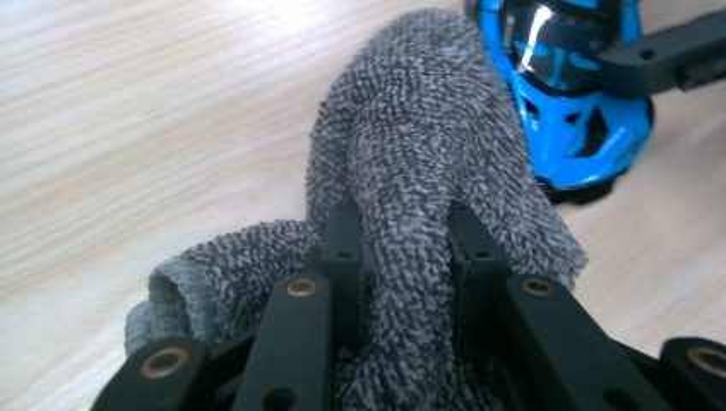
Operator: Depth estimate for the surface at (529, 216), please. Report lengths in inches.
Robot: About 3.7 in.
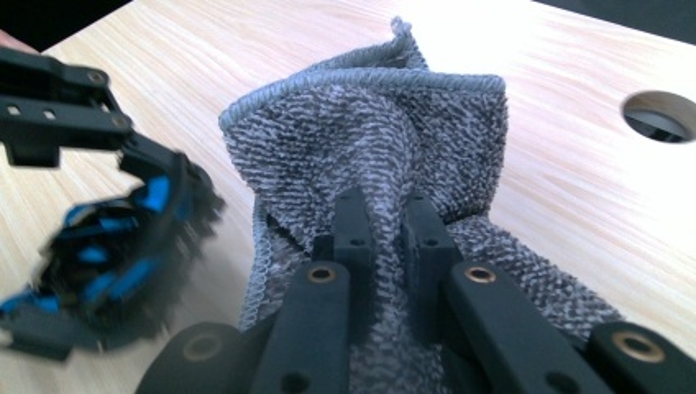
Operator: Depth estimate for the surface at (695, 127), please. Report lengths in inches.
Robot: About 9.5 in.
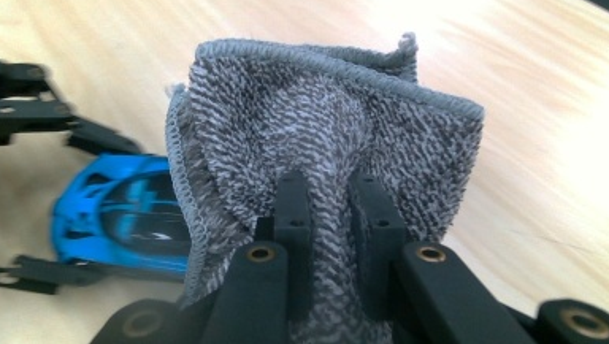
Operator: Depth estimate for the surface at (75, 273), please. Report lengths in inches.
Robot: About 6.2 in.
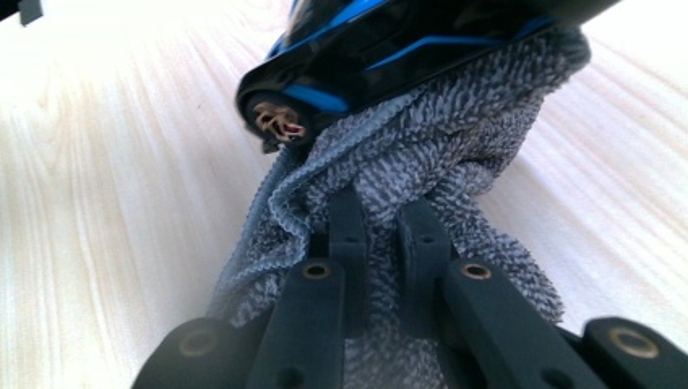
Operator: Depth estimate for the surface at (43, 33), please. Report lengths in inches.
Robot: About 12.5 in.
